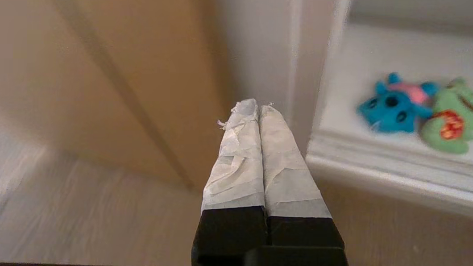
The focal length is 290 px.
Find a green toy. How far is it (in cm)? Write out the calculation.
Position in the image: (460, 106)
Edges: (441, 151), (468, 87)
Size in pixels = sqrt((468 - 441)^2 + (151 - 87)^2) = 69 px
Physical size: about 16.2 cm
Distance from the camera = focal length * physical size / size in pixels = 290 * 16.2 / 69 = 68.1 cm
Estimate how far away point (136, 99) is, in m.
0.468
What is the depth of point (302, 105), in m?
0.555
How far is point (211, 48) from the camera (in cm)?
33.8
